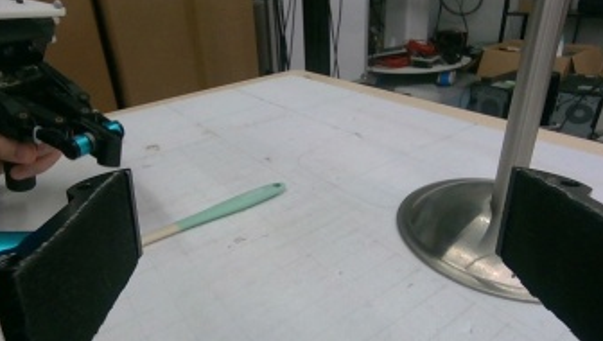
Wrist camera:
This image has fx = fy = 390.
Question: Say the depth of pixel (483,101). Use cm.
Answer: Maybe 172.5 centimetres.

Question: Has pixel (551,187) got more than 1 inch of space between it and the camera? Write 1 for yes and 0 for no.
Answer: 1

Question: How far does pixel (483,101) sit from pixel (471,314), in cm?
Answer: About 169.2 centimetres apart.

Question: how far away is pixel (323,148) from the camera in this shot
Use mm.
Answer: It's about 447 millimetres away.

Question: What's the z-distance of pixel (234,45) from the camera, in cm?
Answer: Close to 206.0 centimetres.

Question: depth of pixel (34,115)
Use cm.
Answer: That's 26.1 centimetres.

